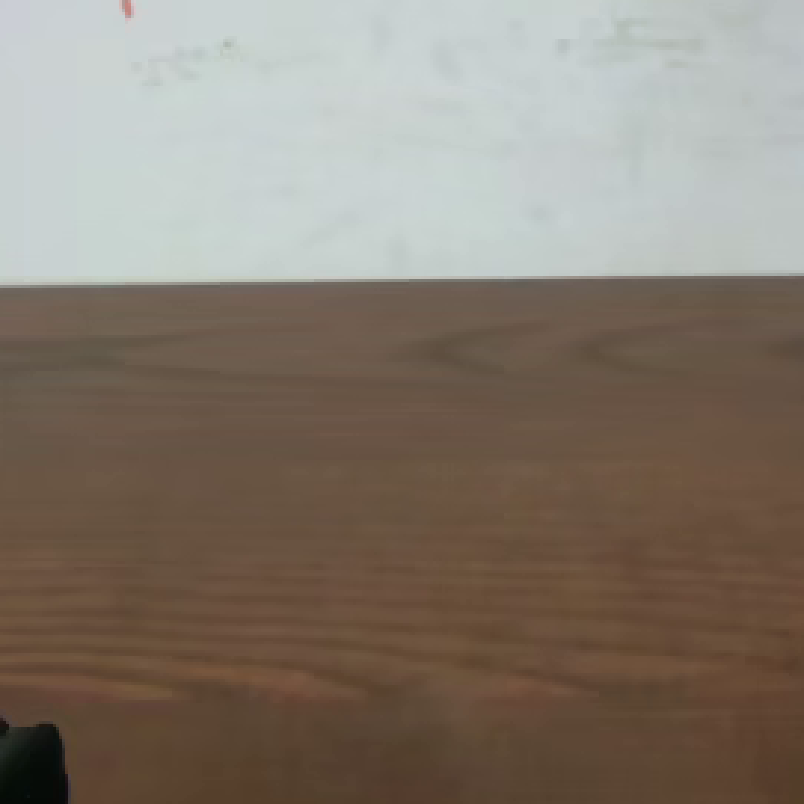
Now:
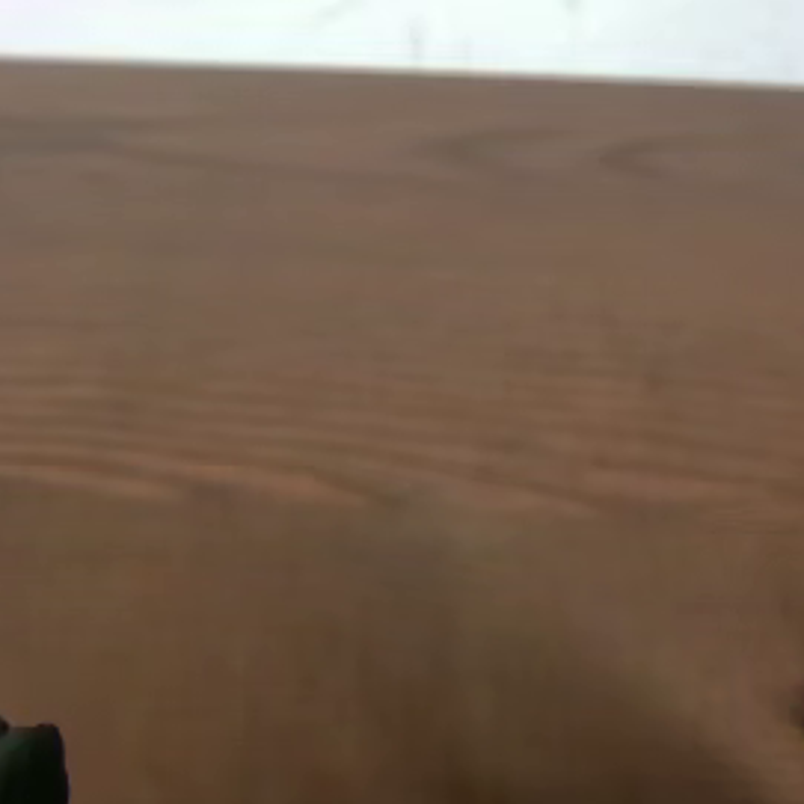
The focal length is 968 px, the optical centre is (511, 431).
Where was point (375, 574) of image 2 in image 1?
[370, 767]
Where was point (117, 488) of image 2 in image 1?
[120, 692]
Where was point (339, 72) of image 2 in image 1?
[328, 284]
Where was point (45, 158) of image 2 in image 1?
[55, 376]
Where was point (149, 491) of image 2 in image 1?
[151, 694]
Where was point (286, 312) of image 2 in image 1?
[281, 513]
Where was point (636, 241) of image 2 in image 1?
[608, 429]
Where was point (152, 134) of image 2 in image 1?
[155, 350]
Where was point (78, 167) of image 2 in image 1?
[85, 383]
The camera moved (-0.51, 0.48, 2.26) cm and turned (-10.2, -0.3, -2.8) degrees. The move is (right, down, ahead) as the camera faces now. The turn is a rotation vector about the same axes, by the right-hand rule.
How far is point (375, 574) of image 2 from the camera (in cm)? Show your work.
In image 1: (370, 767)
Lens distortion: small
Corrected for the turn = (370, 767) rotated by (10.2, 0.3, 2.8) degrees = (370, 576)
Disparity in x = 370 - 375 = -5 px, too small to triangulate
Depth ≈ 29.0 cm
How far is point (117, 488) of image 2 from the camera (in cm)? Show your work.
In image 1: (120, 692)
Lens distortion: small
Corrected for the turn = (120, 692) rotated by (10.2, 0.3, 2.8) degrees = (129, 495)
Disparity in x = 129 - 117 = 12 px
Pixels from centre = 129 - 511 = -382 px
Depth = (focal length · move right - pixels from centre · move ahead) / disparity = (968 · (-0.51) - (-382) · 2.26) / 12 = (-493.68 - (-863.32)) / 12 = 369.64 / 12 = 30.8 cm
